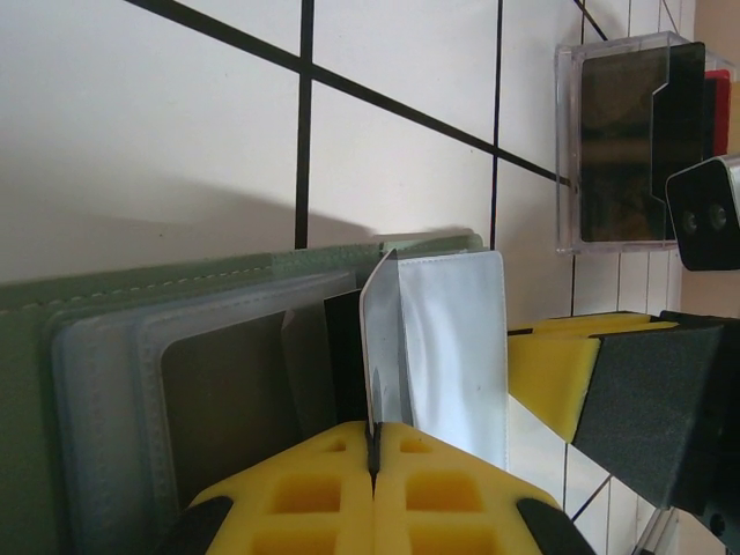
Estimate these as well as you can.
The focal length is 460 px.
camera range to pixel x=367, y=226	13.0 cm
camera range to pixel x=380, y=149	13.3 cm
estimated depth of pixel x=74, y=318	7.2 cm
